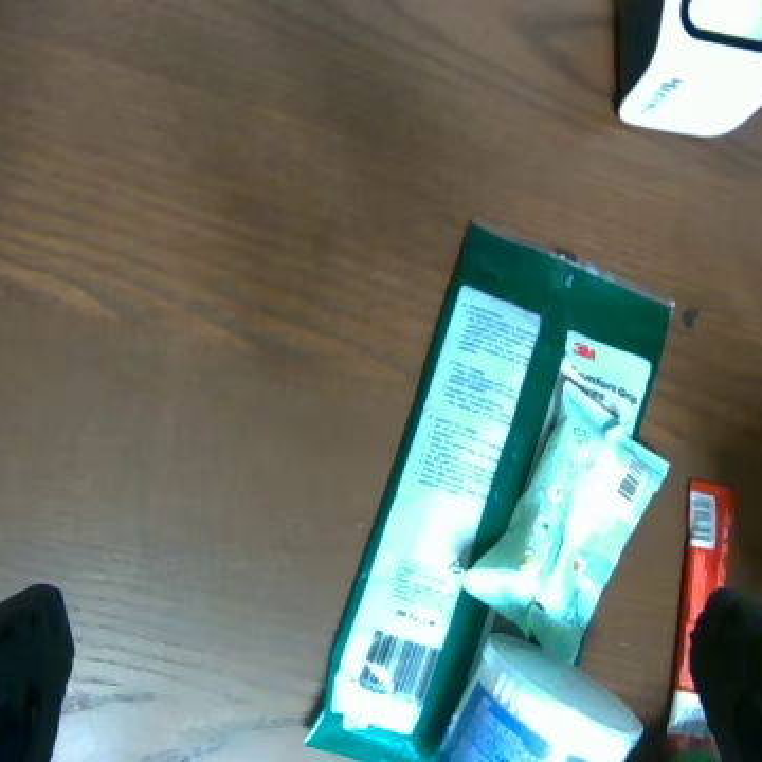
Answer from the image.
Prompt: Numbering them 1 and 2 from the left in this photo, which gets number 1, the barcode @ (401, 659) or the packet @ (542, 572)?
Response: the barcode

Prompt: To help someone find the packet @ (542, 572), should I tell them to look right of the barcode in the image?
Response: yes

